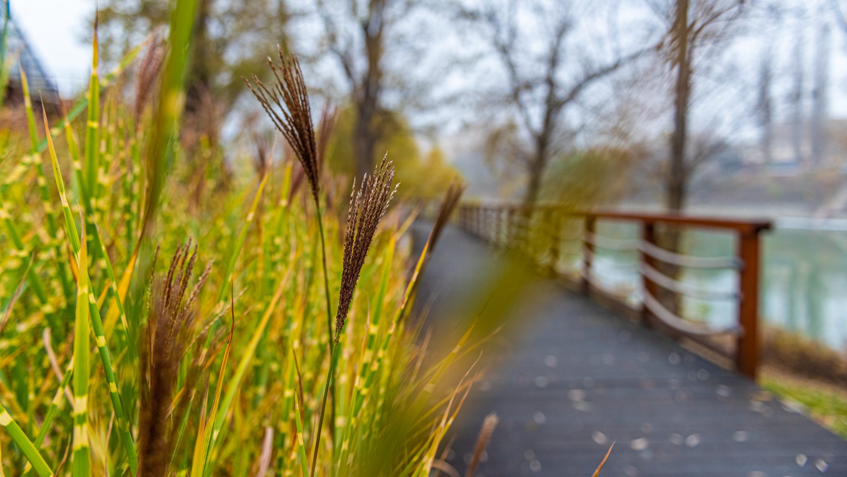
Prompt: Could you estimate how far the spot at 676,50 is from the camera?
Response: 0.823 m

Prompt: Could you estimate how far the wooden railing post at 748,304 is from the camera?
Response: 3.976 m

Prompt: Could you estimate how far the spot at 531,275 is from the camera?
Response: 0.917 m

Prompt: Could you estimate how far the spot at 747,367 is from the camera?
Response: 3.865 m

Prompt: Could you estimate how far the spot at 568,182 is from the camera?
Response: 0.868 m

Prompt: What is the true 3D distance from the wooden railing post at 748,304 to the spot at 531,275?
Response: 3.755 m

